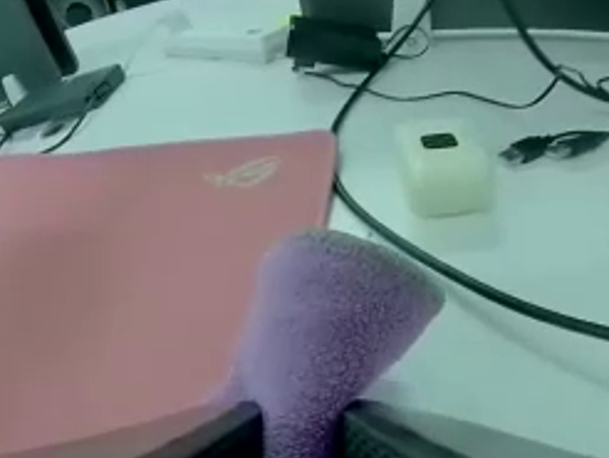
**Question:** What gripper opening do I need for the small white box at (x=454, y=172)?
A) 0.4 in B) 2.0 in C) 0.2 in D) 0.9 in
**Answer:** B

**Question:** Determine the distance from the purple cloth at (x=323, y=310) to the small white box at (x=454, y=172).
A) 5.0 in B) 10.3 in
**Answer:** A

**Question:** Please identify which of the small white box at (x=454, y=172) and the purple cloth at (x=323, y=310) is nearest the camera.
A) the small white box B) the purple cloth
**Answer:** B

